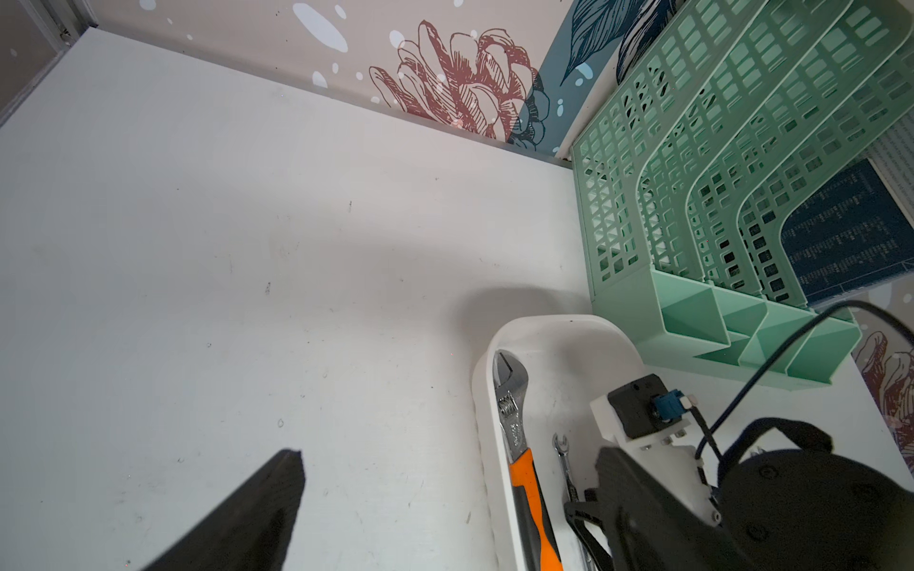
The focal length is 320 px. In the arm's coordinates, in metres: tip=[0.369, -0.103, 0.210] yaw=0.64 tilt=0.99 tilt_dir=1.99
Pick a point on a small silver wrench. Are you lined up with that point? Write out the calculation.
Small silver wrench: pixel (560, 445)
Going straight down, the gripper lands at: (374, 461)
Gap right in the image: about 0.177 m
Gap up in the image: about 0.013 m
Image right, in the arm's axes = (cos(yaw), sin(yaw)) = (cos(0.64), sin(0.64)) = (0.802, 0.597)
Image up, in the arm's axes = (-sin(yaw), cos(yaw)) = (-0.597, 0.802)
Move = gap right * image right + gap up * image up = 0.177 * (0.802, 0.597) + 0.013 * (-0.597, 0.802) = (0.134, 0.116) m
Goal = tip + move = (0.369, -0.103) + (0.134, 0.116) = (0.503, 0.013) m
Distance to move = sqrt(0.134^2 + 0.116^2) = 0.177 m
Lined up (within 0.02 m)? 0.177 >= 0.02, so no
